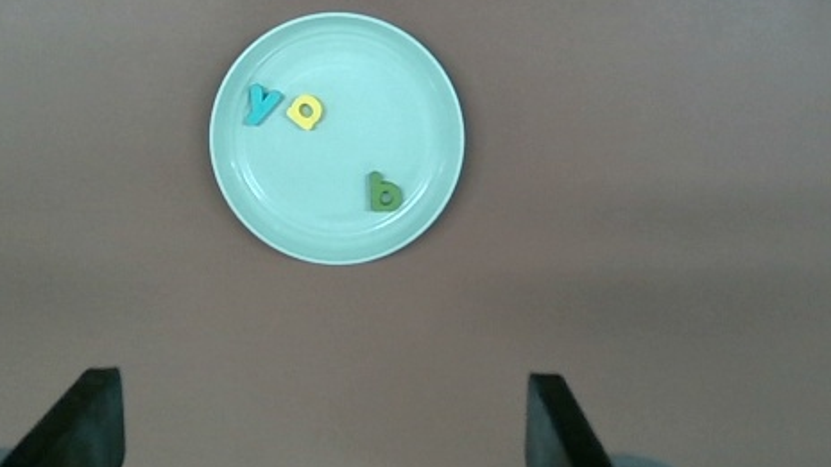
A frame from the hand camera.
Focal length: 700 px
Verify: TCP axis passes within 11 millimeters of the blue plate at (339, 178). Nope.
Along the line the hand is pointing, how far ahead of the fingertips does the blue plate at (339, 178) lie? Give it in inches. Approximately 15.8 inches.
